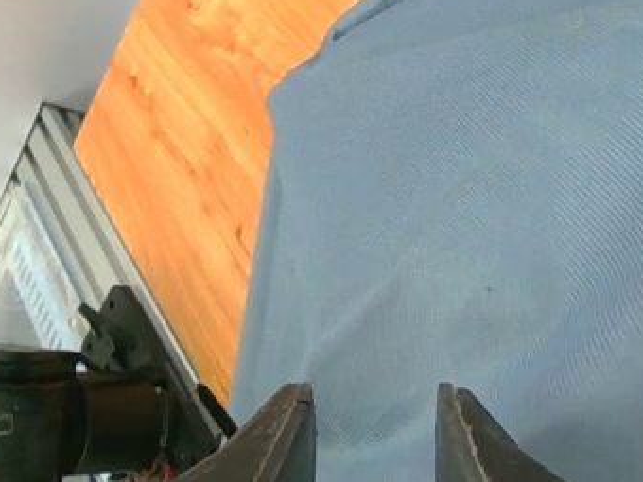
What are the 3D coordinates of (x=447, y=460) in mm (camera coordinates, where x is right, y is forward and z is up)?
(18, 110, -31)

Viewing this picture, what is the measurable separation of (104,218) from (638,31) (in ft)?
1.58

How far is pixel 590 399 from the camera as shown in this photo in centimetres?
17.0

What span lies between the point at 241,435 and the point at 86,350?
1.661 ft

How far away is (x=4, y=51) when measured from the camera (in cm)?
64.9

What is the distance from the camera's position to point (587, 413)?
6.70 inches

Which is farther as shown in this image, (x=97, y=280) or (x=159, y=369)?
(x=97, y=280)

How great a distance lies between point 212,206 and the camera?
51.7 centimetres

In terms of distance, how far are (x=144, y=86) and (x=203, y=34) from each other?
0.07 metres

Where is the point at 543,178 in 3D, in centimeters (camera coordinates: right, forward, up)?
(5.4, 19.7, 1.5)

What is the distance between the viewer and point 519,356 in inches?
7.48

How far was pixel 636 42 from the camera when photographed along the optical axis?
18.6 centimetres

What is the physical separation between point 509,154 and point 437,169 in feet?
0.08

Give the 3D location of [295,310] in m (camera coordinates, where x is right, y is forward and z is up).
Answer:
(-0.008, 0.265, -0.023)

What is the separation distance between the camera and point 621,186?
17.9 cm

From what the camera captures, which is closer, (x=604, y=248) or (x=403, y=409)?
(x=604, y=248)

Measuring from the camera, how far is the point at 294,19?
480 millimetres

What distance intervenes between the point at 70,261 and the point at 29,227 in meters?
0.08

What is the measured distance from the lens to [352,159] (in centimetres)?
25.3

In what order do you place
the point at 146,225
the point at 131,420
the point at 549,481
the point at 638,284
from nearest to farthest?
the point at 549,481
the point at 638,284
the point at 131,420
the point at 146,225

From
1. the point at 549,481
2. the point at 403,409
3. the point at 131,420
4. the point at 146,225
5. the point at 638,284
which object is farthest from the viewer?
the point at 146,225

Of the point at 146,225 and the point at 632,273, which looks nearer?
the point at 632,273

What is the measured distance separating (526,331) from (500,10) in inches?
4.24
